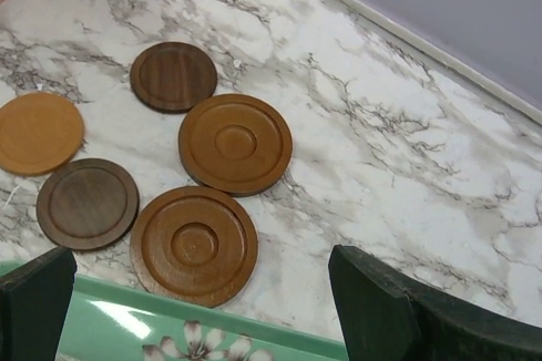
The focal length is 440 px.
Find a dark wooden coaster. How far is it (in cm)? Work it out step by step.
Position in the image: (88, 200)
Opposite edges: (37, 204), (137, 204)
Apparent size = 137 − 37 = 100 px
Real size ≈ 8.8 cm
Distance from the camera = focal length × real size / apparent size = 440 × 8.8 / 100 = 38.7 cm
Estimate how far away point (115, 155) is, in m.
0.414
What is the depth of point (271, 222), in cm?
39.8
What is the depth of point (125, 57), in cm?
46.2
